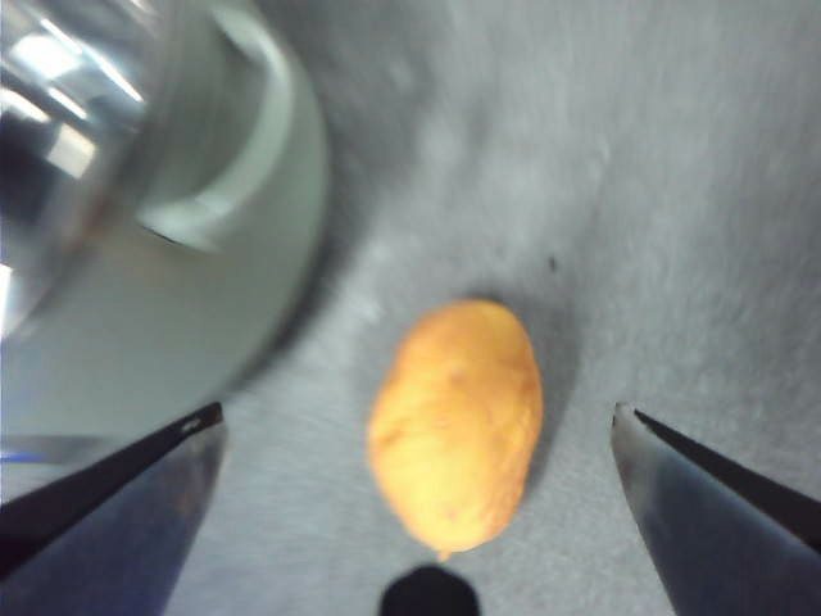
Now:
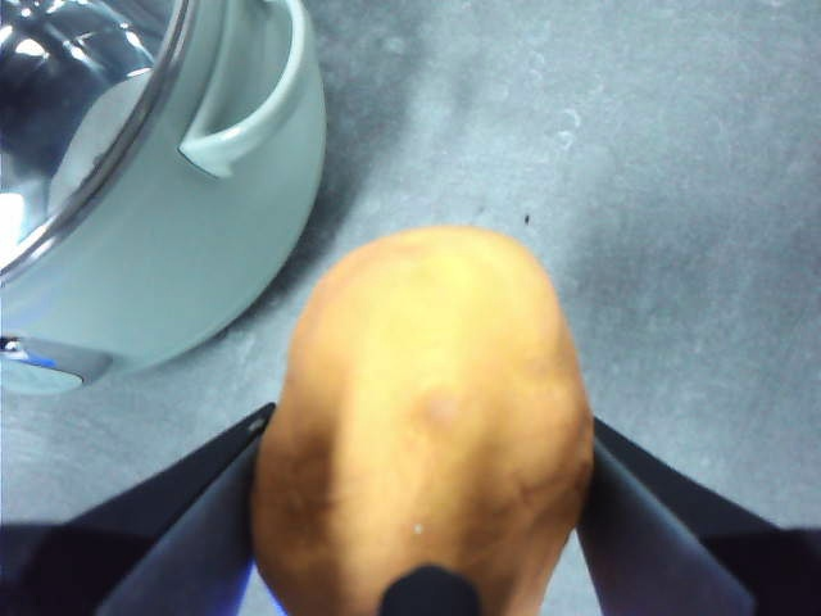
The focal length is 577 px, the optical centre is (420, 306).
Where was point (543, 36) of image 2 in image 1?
[565, 58]
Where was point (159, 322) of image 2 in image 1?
[150, 404]
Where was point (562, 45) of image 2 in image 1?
[587, 67]
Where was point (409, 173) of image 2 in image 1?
[422, 216]
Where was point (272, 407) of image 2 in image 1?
on the gripper
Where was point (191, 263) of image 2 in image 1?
[179, 342]
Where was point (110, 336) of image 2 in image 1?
[96, 424]
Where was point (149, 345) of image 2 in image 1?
[142, 426]
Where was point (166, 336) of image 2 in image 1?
[159, 415]
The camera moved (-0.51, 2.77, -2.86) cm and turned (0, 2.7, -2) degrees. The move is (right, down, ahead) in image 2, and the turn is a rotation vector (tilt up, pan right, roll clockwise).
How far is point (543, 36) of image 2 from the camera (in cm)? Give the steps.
In image 1: (565, 58)
Lens distortion: small
Without the rotation = (565, 58) rotated by (0, -2.7, 2) degrees = (545, 65)
Parallax in y = 65 - 36 = 29 px
Pixels from centre = 65 - 306 = -241 px
Depth = (focal length * move down - pixels from centre * move ahead) / parallax = (577 * 2.77 - (-241) * (-2.86)) / 29 = (1598.29 - 689.26) / 29 = 909.03 / 29 = 31.3 cm
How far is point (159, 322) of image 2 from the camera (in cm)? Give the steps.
In image 1: (150, 404)
Lens distortion: small
Without the rotation = (150, 404) rotated by (0, -2.7, 2) degrees = (113, 396)
Parallax in y = 396 - 322 = 74 px
Pixels from centre = 396 - 306 = 90 px
Depth = (focal length * move down - pixels from centre * move ahead) / parallax = (577 * 2.77 - 90 * (-2.86)) / 74 = (1598.29 - (-257.4)) / 74 = 1855.69 / 74 = 25.1 cm
